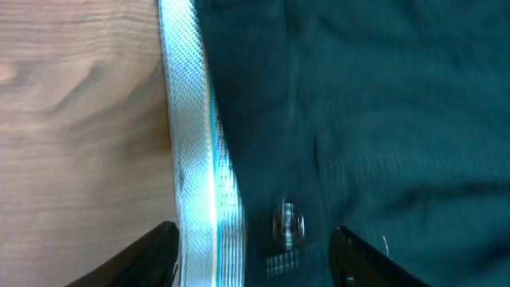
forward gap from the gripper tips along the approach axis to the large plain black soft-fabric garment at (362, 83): 68 millimeters
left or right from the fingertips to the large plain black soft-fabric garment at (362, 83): Right
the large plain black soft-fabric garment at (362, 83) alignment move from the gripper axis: Right 58 millimeters, up 41 millimeters
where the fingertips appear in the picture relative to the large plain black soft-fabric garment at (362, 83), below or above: Below
